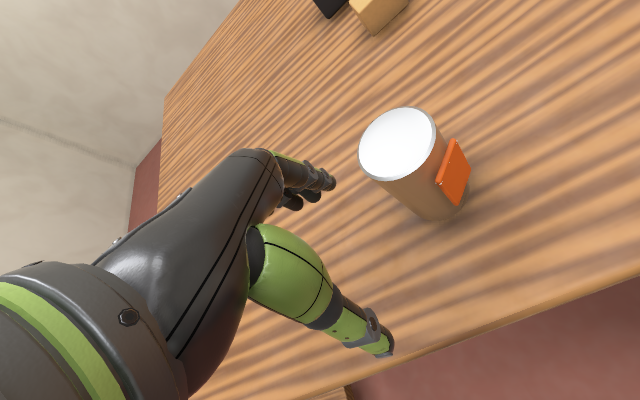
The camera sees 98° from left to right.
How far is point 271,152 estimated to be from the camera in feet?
0.491

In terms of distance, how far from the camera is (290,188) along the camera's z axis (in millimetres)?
215

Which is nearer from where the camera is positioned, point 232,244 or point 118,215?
point 232,244

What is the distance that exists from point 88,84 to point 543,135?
12.402 feet

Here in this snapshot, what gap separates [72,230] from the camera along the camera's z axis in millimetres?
2767

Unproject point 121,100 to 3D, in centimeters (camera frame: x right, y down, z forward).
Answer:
(-216.2, -108.4, 302.6)

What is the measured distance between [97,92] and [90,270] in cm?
379.9

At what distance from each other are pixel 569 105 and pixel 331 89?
0.320 meters

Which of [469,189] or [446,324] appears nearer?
[446,324]

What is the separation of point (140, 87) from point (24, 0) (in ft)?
3.140

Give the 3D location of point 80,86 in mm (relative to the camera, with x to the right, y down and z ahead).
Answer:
(-2422, -1148, 2809)

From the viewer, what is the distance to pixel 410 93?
37.1 cm

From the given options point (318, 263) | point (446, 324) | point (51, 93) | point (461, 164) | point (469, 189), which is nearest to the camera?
point (318, 263)

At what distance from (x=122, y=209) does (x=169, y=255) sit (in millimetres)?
3953

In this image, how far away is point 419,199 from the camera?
243mm

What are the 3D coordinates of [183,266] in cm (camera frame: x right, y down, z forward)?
(-3.6, 1.7, 7.3)

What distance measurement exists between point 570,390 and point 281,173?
104.7 cm

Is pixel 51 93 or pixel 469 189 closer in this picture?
pixel 469 189

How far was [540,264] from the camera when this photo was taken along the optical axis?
9.18 inches

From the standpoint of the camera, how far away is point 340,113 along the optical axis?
44.2 centimetres

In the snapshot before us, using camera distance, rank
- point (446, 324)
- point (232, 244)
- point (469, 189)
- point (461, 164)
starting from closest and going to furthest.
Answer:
point (232, 244)
point (461, 164)
point (446, 324)
point (469, 189)

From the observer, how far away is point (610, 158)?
0.746ft

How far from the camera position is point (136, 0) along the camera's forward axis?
2.415 m
